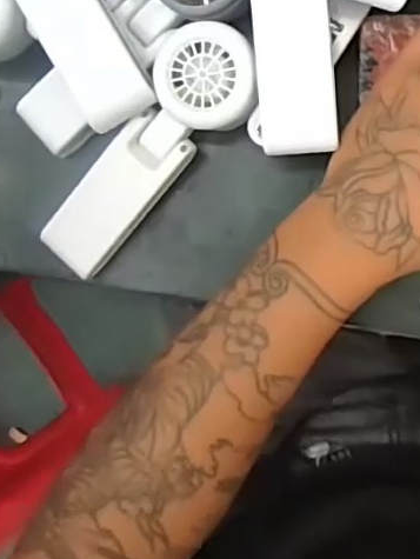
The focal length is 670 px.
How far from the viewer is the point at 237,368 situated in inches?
13.49

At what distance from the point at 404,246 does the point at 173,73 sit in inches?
5.81

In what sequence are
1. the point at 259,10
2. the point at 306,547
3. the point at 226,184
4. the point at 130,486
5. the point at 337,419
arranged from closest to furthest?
the point at 259,10
the point at 130,486
the point at 226,184
the point at 306,547
the point at 337,419

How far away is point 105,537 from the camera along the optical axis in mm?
361

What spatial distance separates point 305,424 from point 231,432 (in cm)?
20.3

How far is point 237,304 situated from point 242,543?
0.200m

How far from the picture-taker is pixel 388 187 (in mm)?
306

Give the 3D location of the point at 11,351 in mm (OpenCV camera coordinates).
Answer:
(-358, 121, 1276)

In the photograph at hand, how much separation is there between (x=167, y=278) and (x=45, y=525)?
142 mm

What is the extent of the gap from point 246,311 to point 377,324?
3.70 inches

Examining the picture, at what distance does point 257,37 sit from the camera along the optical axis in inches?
12.93

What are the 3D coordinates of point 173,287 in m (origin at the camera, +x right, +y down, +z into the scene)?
(-0.022, 0.003, 0.421)

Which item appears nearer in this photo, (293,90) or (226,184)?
(293,90)

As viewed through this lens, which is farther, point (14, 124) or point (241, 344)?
point (14, 124)

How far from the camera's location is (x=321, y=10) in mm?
318

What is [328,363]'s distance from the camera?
563 mm

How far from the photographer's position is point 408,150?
301mm

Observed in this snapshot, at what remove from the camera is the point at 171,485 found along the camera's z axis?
0.357m

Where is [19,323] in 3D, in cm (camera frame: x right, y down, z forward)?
(-30.6, 6.3, 113.0)

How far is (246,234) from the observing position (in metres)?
0.423

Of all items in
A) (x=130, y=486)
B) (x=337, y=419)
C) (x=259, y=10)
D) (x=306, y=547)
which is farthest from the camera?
(x=337, y=419)

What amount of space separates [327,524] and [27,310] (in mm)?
761

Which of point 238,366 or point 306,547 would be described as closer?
point 238,366
